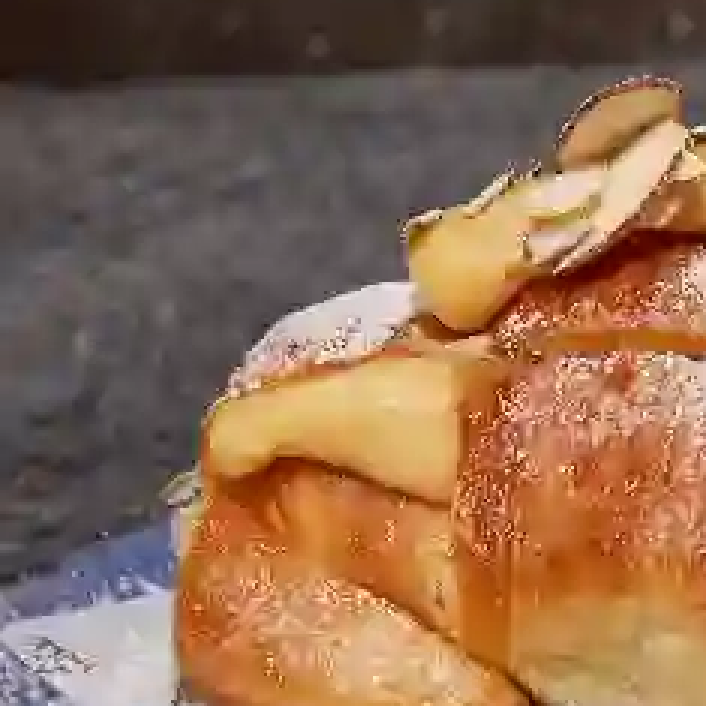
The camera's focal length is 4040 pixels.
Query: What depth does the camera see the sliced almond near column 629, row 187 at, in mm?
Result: 502 mm
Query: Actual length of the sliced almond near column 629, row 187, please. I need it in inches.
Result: 0.9 in
